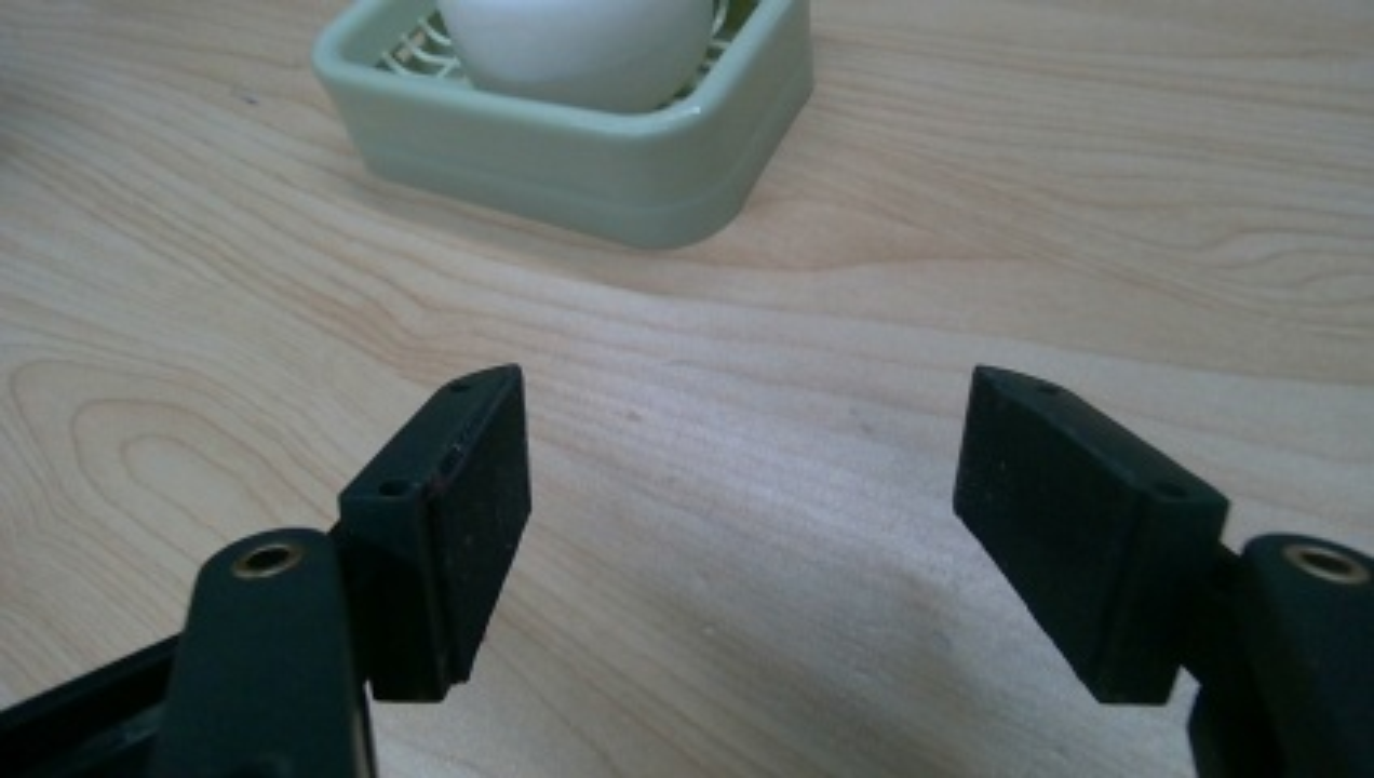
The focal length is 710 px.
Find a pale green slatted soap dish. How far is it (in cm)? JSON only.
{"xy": [643, 179], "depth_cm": 15.7}
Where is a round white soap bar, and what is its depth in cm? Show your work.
Position in the image: (604, 56)
Opposite edges: (461, 56), (701, 56)
Span in pixels = 701 - 461 = 240 px
Physical span ≈ 5.6 cm
Distance from the camera = focal length * physical span / span in pixels = 710 * 5.6 / 240 = 16.6 cm
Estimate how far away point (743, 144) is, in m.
0.167
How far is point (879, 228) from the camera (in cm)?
16.6
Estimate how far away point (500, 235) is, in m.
0.184
